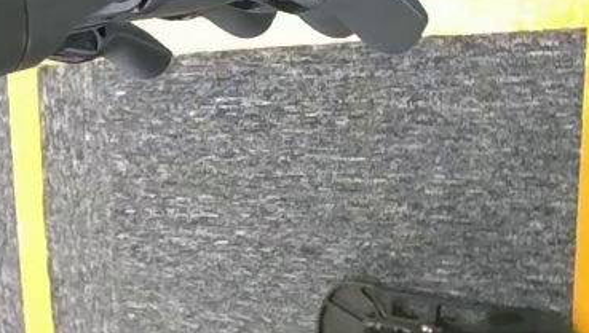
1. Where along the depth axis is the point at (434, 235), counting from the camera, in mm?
382 mm.
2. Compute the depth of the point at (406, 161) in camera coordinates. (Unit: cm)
38.3 cm.
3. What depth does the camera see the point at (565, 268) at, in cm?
36.5 cm.
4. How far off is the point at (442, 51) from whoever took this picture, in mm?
373 mm.
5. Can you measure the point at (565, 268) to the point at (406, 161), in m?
0.100 m.
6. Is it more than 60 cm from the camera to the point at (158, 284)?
No.
